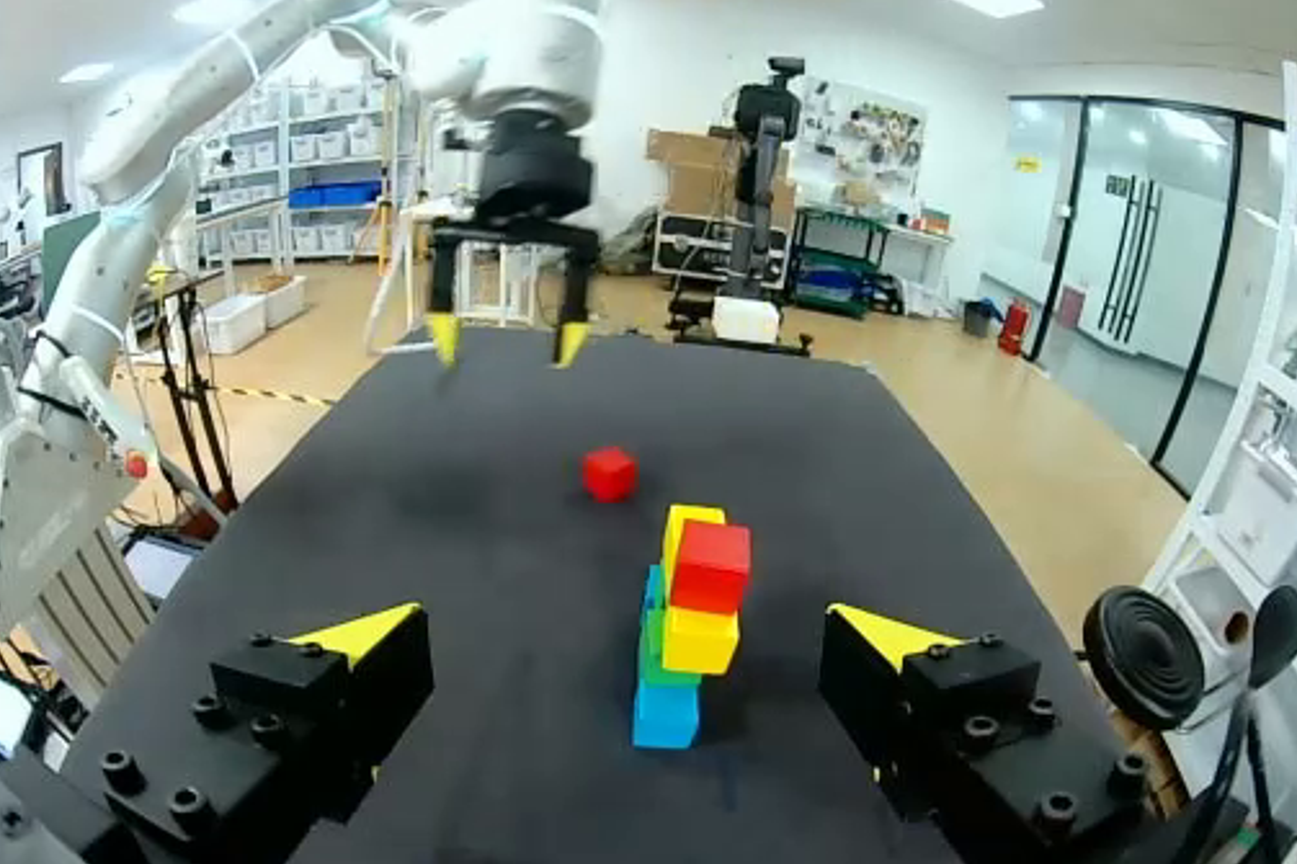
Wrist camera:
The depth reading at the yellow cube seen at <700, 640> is nine inches.
